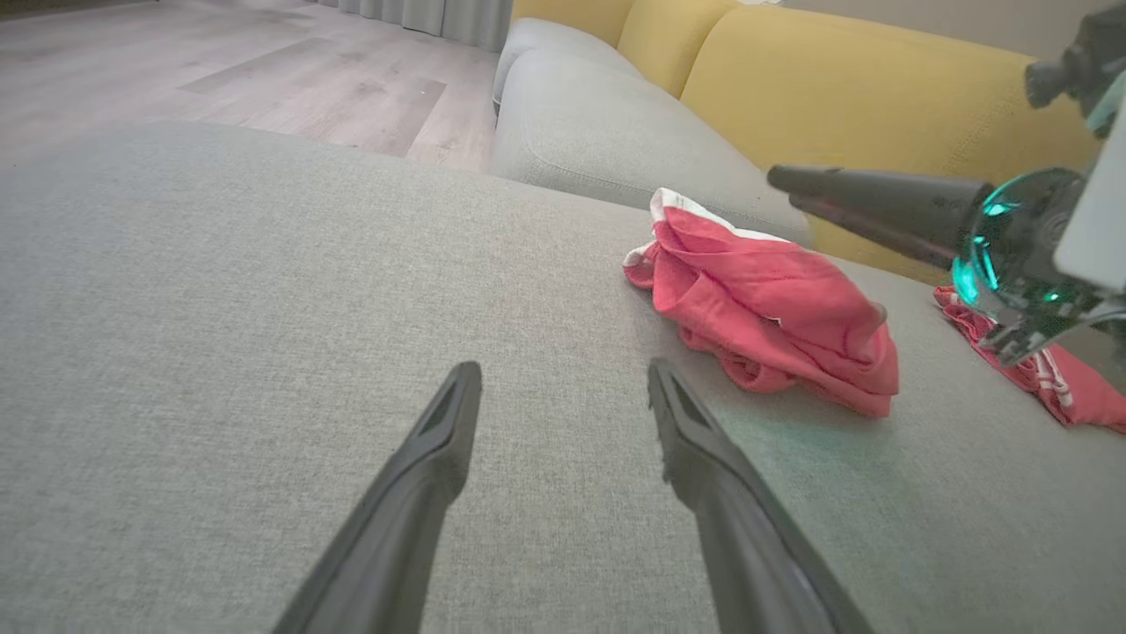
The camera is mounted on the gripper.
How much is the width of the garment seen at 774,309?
9.0 centimetres.
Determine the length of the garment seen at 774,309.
18.1 centimetres.
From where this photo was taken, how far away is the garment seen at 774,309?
24.0 centimetres.
